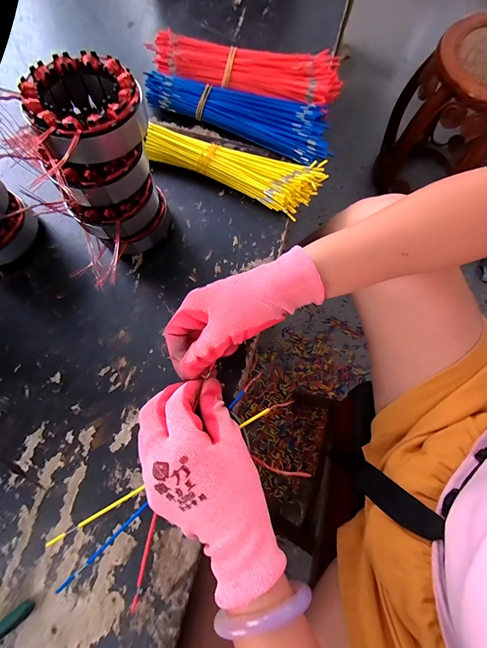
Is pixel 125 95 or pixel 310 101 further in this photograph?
pixel 310 101

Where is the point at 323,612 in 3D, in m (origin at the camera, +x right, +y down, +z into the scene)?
(0.111, 0.400, 0.403)

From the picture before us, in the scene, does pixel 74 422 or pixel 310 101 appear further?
pixel 310 101

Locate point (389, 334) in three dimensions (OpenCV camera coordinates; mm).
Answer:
(189, 15, 385)

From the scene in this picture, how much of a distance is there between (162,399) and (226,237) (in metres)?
0.212

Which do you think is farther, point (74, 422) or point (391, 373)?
point (391, 373)

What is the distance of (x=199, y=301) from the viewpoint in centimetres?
24.9

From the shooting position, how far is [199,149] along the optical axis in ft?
1.204

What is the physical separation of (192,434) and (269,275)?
0.131 m

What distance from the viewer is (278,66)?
1.324ft

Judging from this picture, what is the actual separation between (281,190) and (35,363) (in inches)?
13.33

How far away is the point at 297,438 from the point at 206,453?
67.9cm

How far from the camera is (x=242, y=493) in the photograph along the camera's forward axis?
0.203 meters

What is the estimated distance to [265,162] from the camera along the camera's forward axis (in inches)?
14.52

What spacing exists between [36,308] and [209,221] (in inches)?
8.80

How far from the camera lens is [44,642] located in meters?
0.247

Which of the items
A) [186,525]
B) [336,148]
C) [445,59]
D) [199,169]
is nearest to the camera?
[186,525]

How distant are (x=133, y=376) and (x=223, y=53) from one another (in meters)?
0.439

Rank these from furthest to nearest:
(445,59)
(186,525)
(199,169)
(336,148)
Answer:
(336,148), (445,59), (199,169), (186,525)

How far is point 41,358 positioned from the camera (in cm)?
32.2

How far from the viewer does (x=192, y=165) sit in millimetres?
368

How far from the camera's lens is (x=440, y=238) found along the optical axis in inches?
9.93

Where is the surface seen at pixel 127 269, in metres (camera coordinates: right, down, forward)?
(-0.137, -0.063, 0.351)
